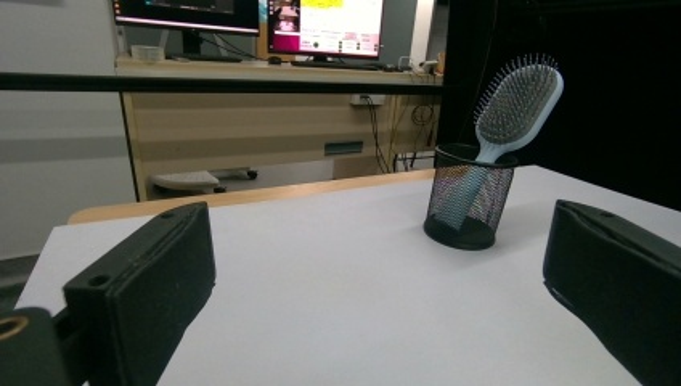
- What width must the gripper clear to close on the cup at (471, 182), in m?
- 0.076 metres
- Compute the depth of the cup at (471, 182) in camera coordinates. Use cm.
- 36.0 centimetres
